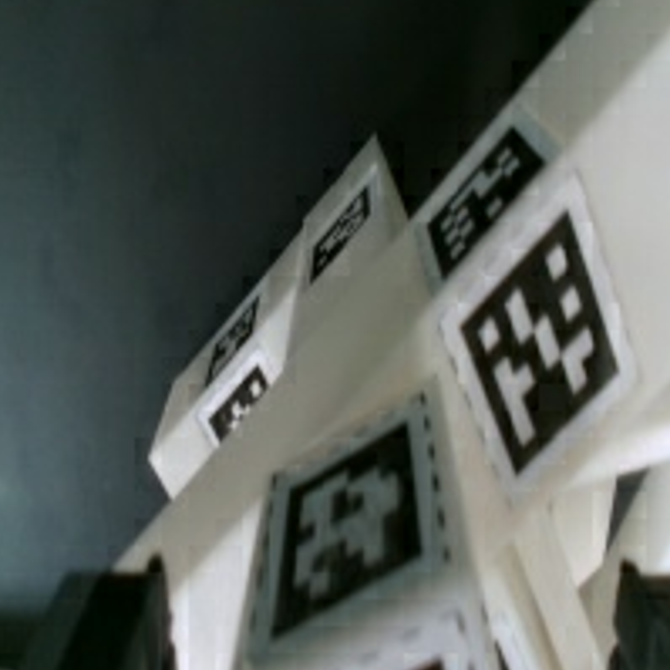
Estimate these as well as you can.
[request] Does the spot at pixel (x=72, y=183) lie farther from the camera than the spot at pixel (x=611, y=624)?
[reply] yes
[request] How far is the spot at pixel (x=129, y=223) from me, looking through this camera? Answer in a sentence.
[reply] It's 7.4 inches away.
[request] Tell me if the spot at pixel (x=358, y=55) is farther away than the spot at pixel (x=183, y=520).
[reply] yes
